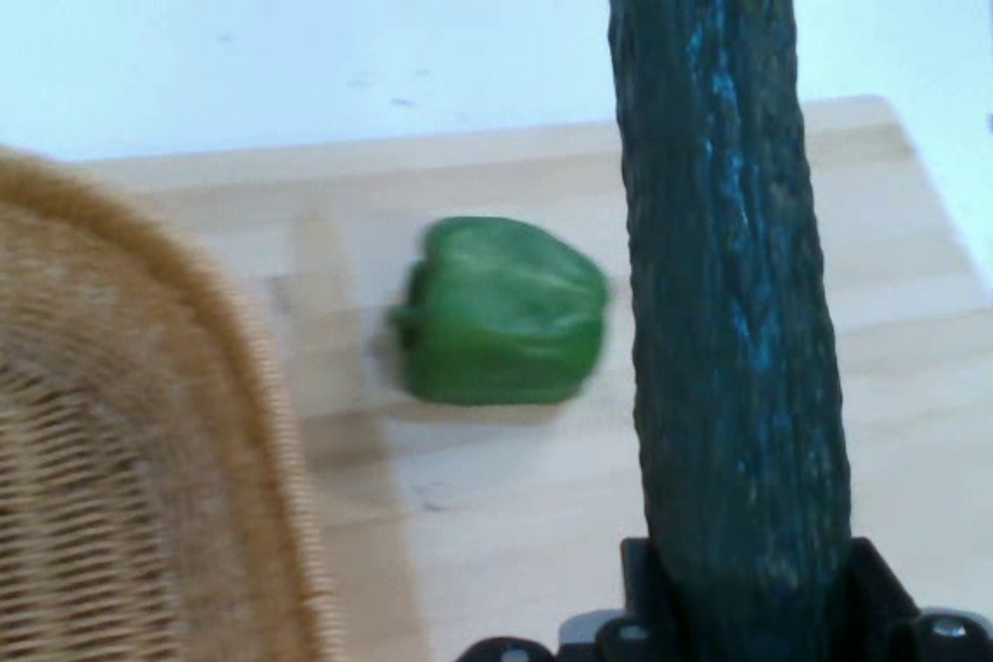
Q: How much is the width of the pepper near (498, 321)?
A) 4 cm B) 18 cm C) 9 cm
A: C) 9 cm
